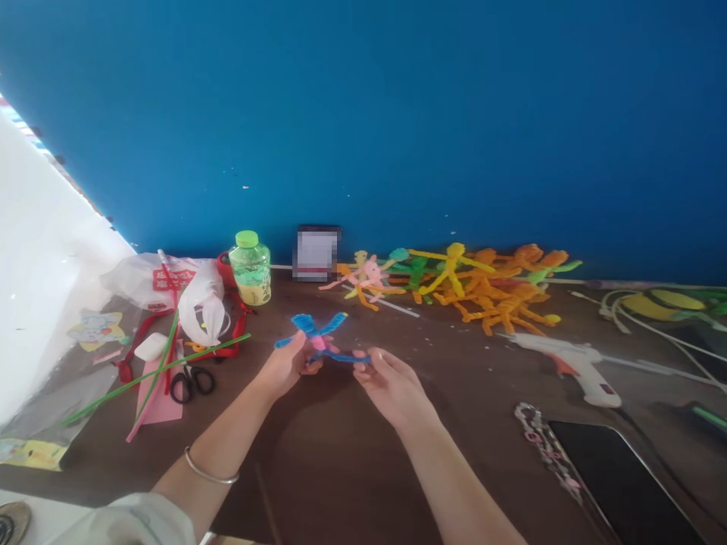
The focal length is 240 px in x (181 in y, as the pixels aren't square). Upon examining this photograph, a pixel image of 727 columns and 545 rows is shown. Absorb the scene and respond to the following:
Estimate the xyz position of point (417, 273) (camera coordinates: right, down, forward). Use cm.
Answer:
(9.4, 0.3, 54.5)

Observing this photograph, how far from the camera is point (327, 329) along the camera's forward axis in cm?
32.5

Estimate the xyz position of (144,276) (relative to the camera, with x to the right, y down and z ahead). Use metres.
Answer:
(-0.385, 0.010, 0.336)

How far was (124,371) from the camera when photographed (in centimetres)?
27.1

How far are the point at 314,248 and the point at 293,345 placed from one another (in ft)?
1.361

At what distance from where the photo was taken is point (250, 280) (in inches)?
13.65

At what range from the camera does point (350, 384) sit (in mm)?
364

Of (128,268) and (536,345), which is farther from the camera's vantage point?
(536,345)

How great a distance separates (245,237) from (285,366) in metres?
0.229

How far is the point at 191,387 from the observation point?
296 mm

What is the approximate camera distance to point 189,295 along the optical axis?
0.304 m

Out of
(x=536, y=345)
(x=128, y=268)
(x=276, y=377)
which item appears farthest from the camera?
(x=536, y=345)

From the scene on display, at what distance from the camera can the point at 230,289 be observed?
16.70 inches

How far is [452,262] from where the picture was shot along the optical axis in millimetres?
528

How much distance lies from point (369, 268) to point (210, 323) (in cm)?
31.7

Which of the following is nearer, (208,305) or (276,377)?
(276,377)

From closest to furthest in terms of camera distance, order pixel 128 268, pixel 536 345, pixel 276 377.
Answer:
pixel 276 377 < pixel 128 268 < pixel 536 345

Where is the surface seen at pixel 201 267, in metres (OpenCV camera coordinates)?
(-0.262, -0.011, 0.349)

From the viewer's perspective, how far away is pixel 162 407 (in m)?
0.262

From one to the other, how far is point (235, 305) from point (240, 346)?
102 millimetres

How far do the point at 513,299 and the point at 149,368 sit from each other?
639 mm

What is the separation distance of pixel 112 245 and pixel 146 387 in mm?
357
